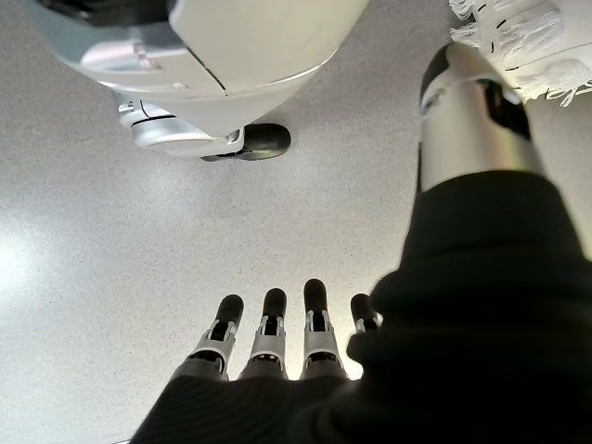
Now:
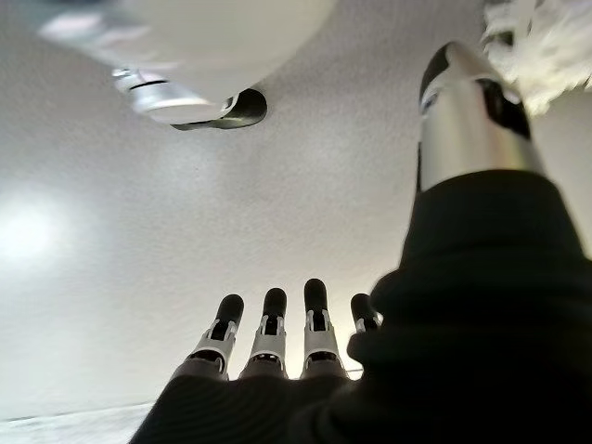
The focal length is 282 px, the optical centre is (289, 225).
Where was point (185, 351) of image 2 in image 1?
hidden
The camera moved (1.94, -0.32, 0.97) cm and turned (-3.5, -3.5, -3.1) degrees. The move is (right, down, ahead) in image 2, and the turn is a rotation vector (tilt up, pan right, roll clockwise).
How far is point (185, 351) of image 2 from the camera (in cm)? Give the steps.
In image 1: hidden, so can't triangulate
Estimated depth ≈ 62.2 cm
